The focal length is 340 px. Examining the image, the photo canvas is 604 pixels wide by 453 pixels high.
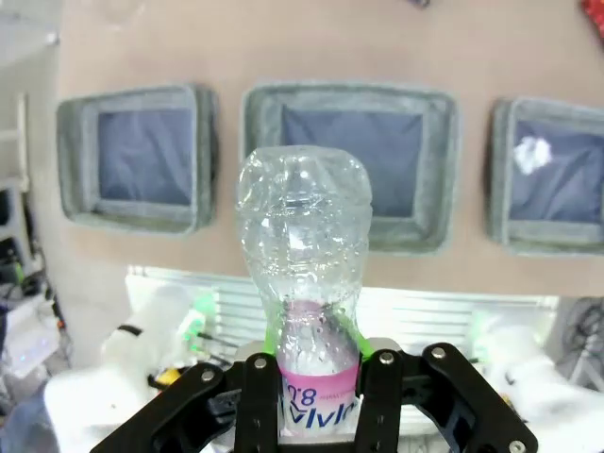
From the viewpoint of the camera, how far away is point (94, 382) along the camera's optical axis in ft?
1.525

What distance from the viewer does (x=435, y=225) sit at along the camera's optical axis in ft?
1.554

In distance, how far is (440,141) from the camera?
0.450 metres

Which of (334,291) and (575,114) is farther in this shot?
(575,114)

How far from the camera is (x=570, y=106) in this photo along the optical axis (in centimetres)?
35.2

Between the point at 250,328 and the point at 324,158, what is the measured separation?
0.720 meters

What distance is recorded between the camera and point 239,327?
0.794 meters

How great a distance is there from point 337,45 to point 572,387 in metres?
0.699

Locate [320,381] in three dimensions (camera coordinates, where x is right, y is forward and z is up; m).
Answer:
(0.007, 0.107, -0.048)

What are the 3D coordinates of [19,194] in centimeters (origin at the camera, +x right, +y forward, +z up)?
(-168.0, 156.8, 24.9)

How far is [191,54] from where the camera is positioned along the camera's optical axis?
0.486 meters

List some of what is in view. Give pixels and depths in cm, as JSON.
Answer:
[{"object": "bottle", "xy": [302, 237], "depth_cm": 12.2}]

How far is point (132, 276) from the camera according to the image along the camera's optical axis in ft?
2.662

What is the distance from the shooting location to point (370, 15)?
1.407ft

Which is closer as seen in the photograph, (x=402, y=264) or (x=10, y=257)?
(x=402, y=264)

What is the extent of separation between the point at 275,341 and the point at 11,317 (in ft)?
8.299

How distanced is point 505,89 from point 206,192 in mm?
488

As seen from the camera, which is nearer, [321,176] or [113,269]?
[321,176]
